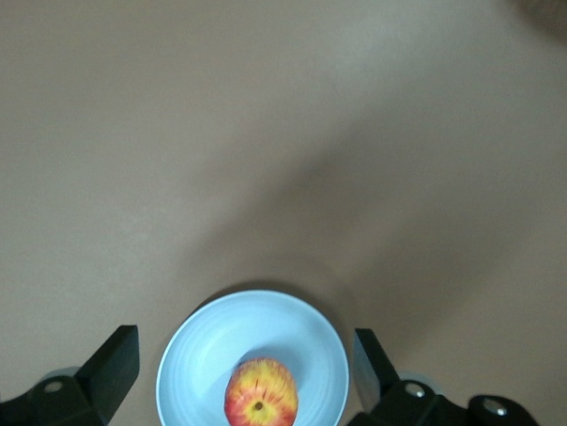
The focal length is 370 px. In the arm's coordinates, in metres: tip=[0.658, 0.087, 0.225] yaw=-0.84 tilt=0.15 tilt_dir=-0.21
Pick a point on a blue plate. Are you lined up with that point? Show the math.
Blue plate: at (244, 325)
Where the gripper would land: (234, 270)
Gap right in the picture ~ 0.010 m
Gap up in the picture ~ -0.058 m
Picture right, in the arm's axes = (cos(yaw), sin(yaw)) = (cos(-0.84), sin(-0.84)) = (0.667, -0.745)
Picture up, in the arm's axes = (-sin(yaw), cos(yaw)) = (0.745, 0.667)
Move = gap right * picture right + gap up * picture up = 0.010 * (0.667, -0.745) + (-0.058) * (0.745, 0.667) = (-0.037, -0.046) m
New position = tip + move = (0.658, 0.087) + (-0.037, -0.046) = (0.621, 0.041) m
Distance to move = sqrt((-0.037)**2 + (-0.046)**2) = 0.059 m
Lined up (within 0.02 m)? 0.059 >= 0.02, so no
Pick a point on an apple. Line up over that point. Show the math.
Apple: at (261, 393)
Where the gripper would land: (234, 270)
Gap right in the picture ~ 0.022 m
Gap up in the picture ~ -0.106 m
Picture right, in the arm's axes = (cos(yaw), sin(yaw)) = (cos(-0.84), sin(-0.84)) = (0.667, -0.745)
Picture up, in the arm's axes = (-sin(yaw), cos(yaw)) = (0.745, 0.667)
Move = gap right * picture right + gap up * picture up = 0.022 * (0.667, -0.745) + (-0.106) * (0.745, 0.667) = (-0.064, -0.087) m
New position = tip + move = (0.658, 0.087) + (-0.064, -0.087) = (0.594, 0.000) m
Distance to move = sqrt((-0.064)**2 + (-0.087)**2) = 0.108 m
Already lined up (within 0.02 m)? 0.108 >= 0.02, so no
